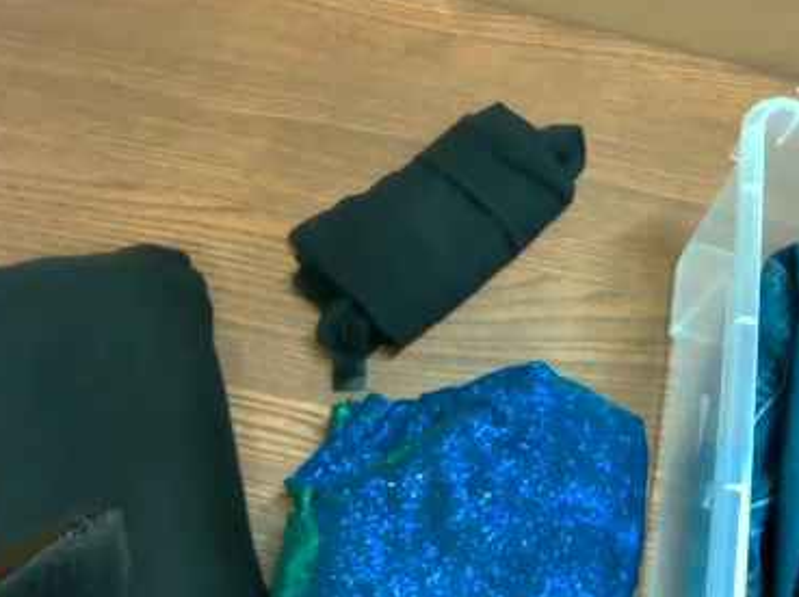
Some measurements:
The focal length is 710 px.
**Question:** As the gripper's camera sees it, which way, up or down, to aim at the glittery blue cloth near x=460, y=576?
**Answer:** down

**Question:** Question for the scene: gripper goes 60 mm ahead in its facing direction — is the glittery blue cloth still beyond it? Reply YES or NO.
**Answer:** YES

